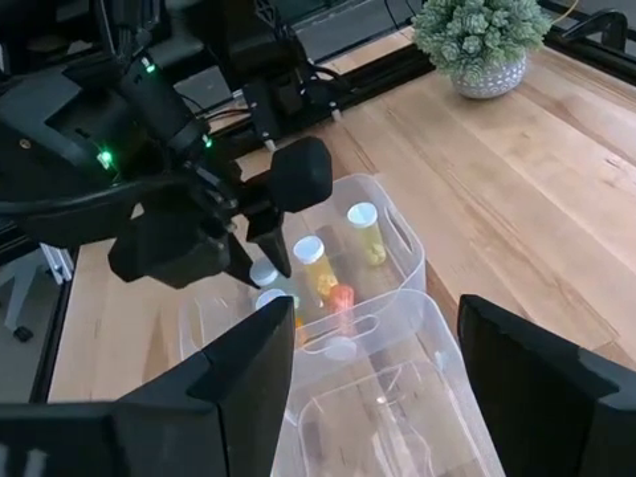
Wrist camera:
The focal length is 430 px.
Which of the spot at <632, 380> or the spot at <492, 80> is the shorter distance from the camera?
The spot at <632, 380>

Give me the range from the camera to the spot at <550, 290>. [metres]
0.34 m

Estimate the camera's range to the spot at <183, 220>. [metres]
0.28 m

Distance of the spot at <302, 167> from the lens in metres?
0.31 m

